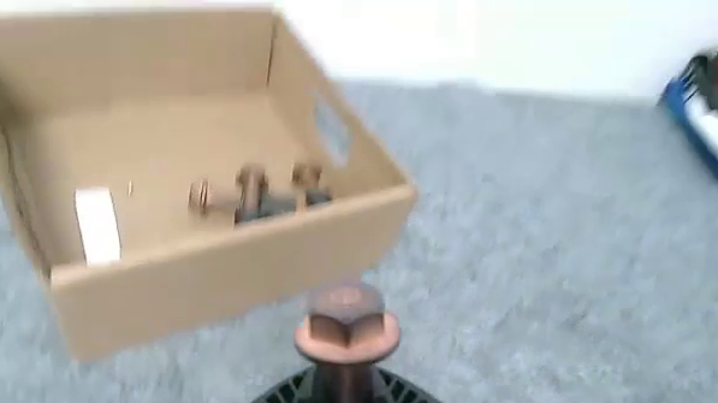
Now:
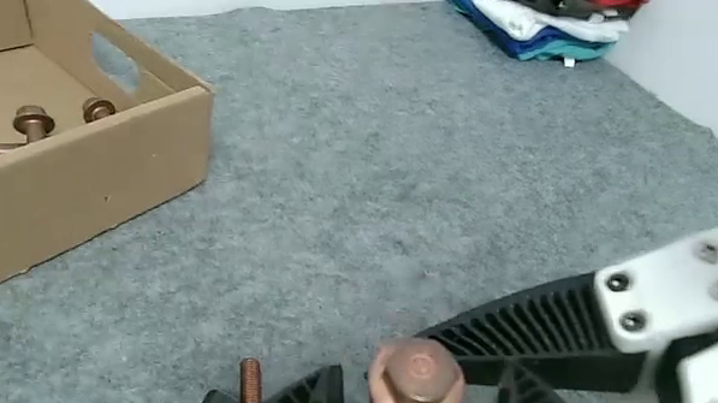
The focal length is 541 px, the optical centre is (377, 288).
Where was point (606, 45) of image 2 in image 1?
out of view
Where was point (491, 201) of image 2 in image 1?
[662, 351]
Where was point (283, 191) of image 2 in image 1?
[451, 292]
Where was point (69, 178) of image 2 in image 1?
[272, 256]
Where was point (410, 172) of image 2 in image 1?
[582, 298]
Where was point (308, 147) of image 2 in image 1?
[485, 247]
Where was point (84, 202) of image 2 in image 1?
[277, 275]
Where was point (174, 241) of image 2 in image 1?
hidden
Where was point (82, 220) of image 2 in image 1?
[270, 289]
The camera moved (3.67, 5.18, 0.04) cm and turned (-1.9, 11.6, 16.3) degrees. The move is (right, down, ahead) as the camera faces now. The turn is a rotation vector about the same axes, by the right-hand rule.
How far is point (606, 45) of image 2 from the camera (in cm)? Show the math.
In image 1: out of view, so can't triangulate
Estimated depth ≈ 63.6 cm
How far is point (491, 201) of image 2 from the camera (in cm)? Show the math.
In image 1: (662, 351)
Lens distortion: small
Without the rotation = (662, 351) rotated by (1.9, -11.6, -16.3) degrees = (538, 268)
Shift in y = 268 - 201 = 67 px
Pixels from centre = 268 - 288 = -20 px
Depth = (focal length · move down - pixels from centre · move ahead) / shift = (541 · 5.18 - (-20) · 0.04) / 67 = (2802.38 - (-0.8)) / 67 = 2803.18 / 67 = 41.8 cm
